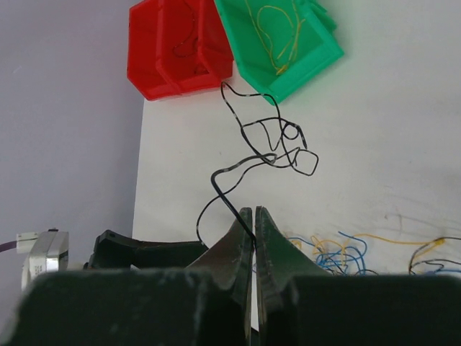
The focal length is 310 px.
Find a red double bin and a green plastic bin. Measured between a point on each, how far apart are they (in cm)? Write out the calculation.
Red double bin: at (179, 52), depth ≈ 56.9 cm
Green plastic bin: at (317, 50), depth ≈ 37.9 cm
Gap across the image ≈ 22.8 cm
Depth gap = 56.9 − 37.9 = 19.0 cm
Distance = √(gap across the image² + depth gap²) = √(22.8² + 19.0²) = 29.7 cm
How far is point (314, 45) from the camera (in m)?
0.42
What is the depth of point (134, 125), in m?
0.80
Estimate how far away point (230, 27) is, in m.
0.43
